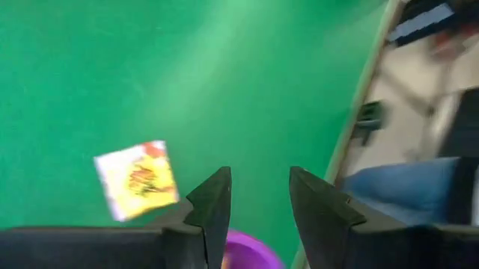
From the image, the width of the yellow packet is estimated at 8.5 cm.
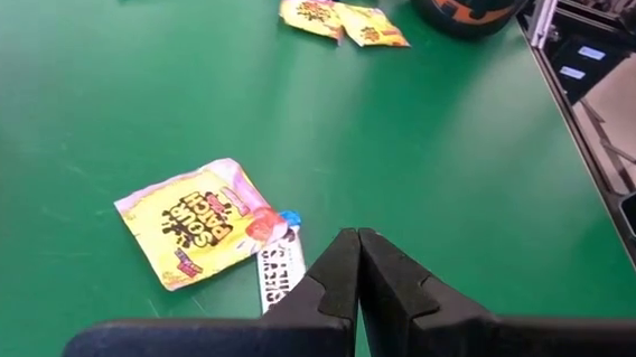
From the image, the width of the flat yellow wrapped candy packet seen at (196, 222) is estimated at 7.7 cm.
